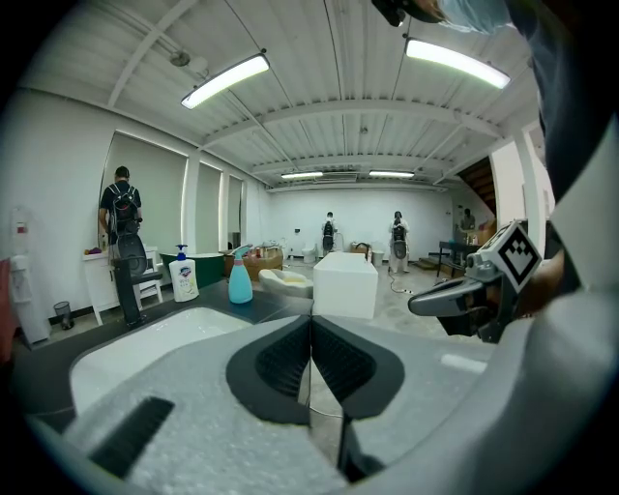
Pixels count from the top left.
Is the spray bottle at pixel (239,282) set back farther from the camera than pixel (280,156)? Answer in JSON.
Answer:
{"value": false}
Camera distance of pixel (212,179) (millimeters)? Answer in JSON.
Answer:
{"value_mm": 2935}
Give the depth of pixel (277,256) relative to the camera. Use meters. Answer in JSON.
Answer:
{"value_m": 3.188}
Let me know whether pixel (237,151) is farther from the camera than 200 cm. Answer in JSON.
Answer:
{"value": true}
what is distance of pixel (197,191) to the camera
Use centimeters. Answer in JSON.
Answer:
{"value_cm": 260.4}
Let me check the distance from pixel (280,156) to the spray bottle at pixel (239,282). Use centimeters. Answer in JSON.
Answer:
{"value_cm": 381.6}
